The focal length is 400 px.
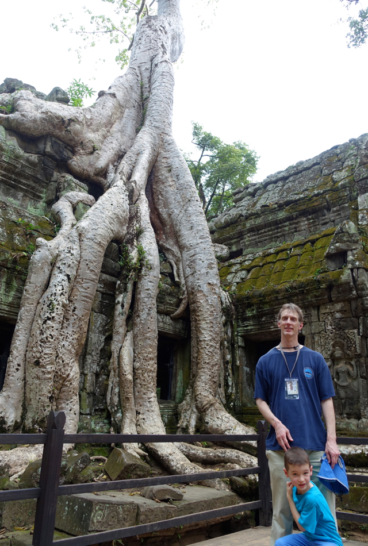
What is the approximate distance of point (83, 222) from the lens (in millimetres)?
4375

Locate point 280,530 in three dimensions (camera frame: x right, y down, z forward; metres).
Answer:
(0.45, 1.20, 1.85)

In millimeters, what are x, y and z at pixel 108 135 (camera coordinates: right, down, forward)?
(-1197, -2196, 6332)

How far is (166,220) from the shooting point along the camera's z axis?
5953mm

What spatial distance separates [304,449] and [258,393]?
34 cm

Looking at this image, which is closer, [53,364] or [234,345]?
[53,364]

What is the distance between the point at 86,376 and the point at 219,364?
63.3 inches

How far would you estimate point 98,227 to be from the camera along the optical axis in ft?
14.5

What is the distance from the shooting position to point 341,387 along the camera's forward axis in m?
4.34

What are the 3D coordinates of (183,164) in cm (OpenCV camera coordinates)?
(0, -171, 623)

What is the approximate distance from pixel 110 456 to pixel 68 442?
59.1 inches

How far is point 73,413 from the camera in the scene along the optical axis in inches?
145

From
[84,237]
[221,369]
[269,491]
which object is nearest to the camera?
[269,491]

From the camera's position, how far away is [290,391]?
1.96 metres

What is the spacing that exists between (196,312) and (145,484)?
3067mm

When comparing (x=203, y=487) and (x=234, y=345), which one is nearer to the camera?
(x=203, y=487)

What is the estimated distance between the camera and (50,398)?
3.54 meters

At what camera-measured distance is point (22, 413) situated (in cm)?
350

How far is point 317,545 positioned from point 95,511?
1153mm

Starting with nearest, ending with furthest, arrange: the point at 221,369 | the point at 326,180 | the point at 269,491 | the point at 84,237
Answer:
the point at 269,491, the point at 84,237, the point at 221,369, the point at 326,180

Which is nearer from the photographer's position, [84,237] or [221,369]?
[84,237]

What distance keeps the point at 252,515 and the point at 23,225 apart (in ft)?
11.7

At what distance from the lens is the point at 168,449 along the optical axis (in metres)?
3.67
